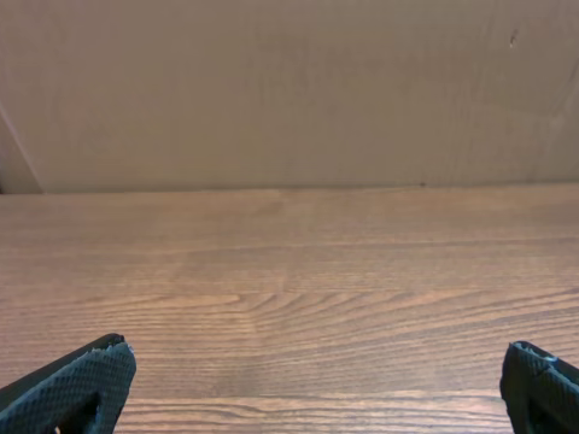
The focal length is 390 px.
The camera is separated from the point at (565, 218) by 0.512 m.
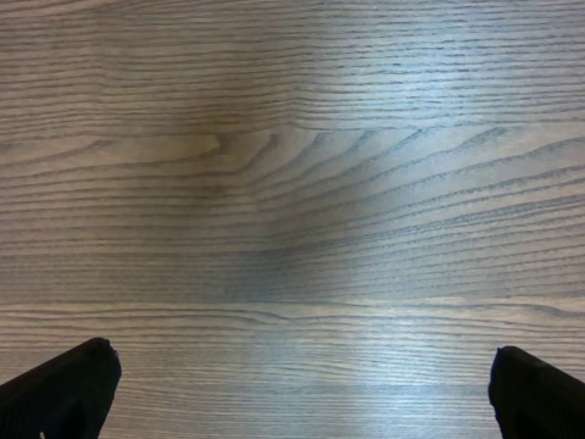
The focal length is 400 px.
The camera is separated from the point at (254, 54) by 0.251 m.
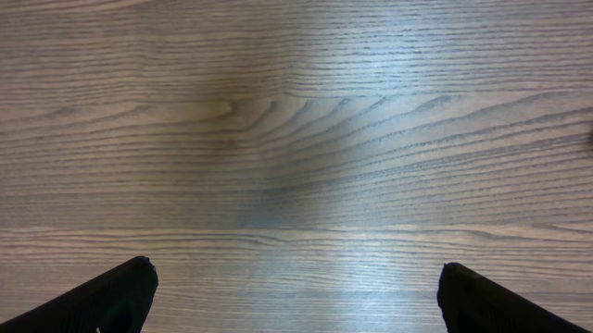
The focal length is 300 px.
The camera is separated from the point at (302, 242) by 0.295 m.
